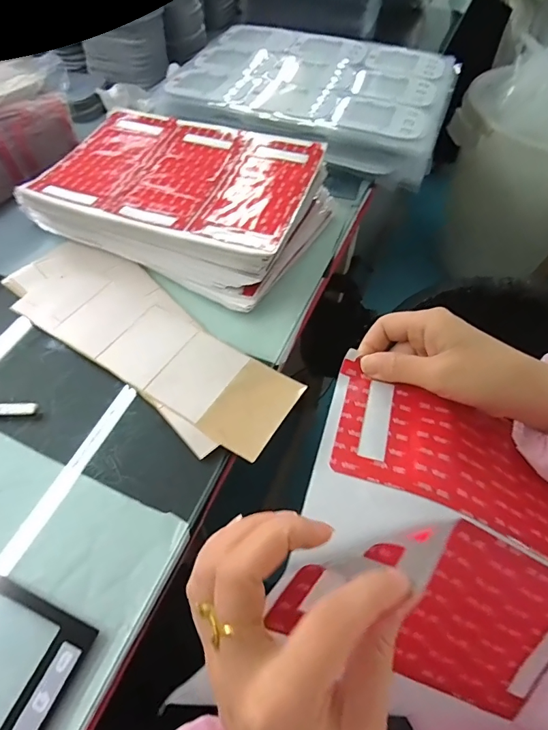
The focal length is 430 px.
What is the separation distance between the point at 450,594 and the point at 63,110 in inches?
29.34

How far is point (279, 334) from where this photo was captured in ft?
1.583

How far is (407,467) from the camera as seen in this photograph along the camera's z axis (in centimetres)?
26.5

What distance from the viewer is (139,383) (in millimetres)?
428

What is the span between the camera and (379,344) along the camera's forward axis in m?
0.317

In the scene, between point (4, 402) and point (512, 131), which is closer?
point (4, 402)

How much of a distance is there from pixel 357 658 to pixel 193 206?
1.512 feet

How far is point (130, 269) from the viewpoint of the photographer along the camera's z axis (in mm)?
520

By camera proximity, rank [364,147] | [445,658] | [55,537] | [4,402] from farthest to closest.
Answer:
[364,147] > [4,402] > [55,537] > [445,658]

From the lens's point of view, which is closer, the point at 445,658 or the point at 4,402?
the point at 445,658

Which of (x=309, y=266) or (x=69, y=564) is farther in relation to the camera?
(x=309, y=266)

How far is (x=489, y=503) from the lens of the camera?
0.264 meters

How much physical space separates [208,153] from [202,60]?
0.299 m

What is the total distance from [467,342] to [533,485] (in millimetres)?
111

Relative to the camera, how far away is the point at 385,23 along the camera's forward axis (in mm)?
1056

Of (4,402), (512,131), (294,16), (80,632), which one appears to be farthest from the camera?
(512,131)

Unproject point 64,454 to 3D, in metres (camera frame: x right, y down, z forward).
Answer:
(-0.196, 0.084, 0.398)

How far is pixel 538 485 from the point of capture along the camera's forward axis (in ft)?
0.968

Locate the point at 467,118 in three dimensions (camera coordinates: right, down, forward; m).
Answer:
(0.557, -0.710, 1.225)

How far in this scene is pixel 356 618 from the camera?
16.3 cm

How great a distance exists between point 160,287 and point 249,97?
1.213 ft

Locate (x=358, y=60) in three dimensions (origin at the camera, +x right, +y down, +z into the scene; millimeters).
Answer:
(145, -526, 735)

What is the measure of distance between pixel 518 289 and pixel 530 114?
0.736 meters
